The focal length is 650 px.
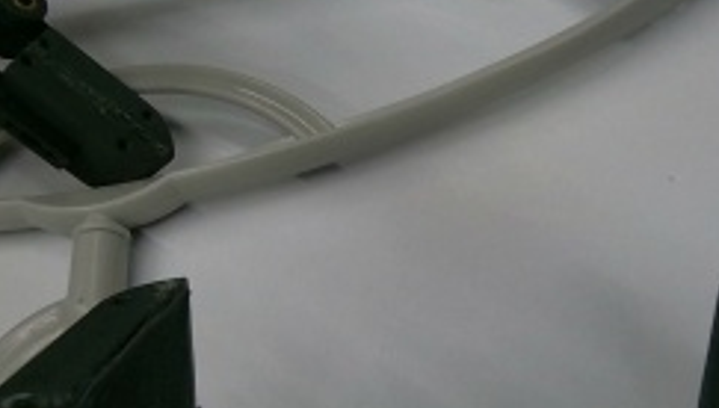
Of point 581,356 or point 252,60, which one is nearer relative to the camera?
point 581,356

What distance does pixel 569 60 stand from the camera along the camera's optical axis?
0.631ft

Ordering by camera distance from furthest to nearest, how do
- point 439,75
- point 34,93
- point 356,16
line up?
point 356,16 → point 439,75 → point 34,93

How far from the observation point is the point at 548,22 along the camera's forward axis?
0.668 ft

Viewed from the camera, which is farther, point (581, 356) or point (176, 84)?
point (176, 84)

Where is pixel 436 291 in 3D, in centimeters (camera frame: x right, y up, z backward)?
(1.8, -2.1, -15.0)

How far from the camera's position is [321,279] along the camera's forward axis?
15.7 cm

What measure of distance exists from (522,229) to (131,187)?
10.2 centimetres

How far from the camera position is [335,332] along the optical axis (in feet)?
0.48

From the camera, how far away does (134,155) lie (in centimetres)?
17.4

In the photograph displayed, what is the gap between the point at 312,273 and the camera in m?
0.16

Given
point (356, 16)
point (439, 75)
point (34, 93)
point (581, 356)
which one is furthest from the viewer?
point (356, 16)

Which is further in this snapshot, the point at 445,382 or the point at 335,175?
the point at 335,175

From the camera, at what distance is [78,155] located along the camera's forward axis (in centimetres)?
17.0

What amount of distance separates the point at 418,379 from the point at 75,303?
0.277 feet

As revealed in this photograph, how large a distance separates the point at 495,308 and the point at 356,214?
0.04 m

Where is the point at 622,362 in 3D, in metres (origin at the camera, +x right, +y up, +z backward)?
(0.057, -0.034, -0.134)

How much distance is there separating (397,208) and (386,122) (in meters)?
0.03

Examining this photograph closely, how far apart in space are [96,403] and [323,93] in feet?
0.47

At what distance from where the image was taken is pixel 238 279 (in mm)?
160

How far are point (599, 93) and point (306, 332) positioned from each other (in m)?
0.11

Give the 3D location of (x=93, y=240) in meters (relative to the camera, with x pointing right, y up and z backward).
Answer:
(-0.068, -0.010, -0.167)

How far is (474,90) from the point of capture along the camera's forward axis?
0.19m
